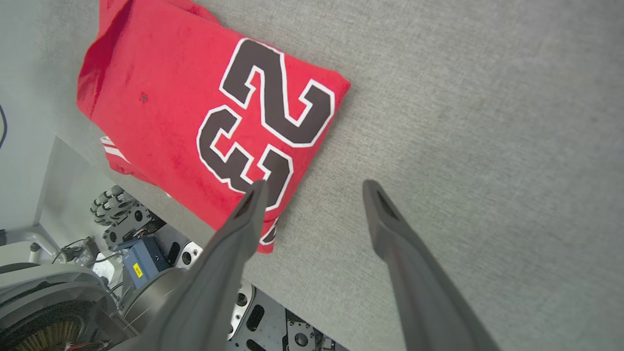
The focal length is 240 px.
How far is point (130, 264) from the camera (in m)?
0.52
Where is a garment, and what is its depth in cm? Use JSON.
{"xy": [211, 108], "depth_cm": 17.1}
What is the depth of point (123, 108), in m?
0.20
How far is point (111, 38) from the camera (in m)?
0.20
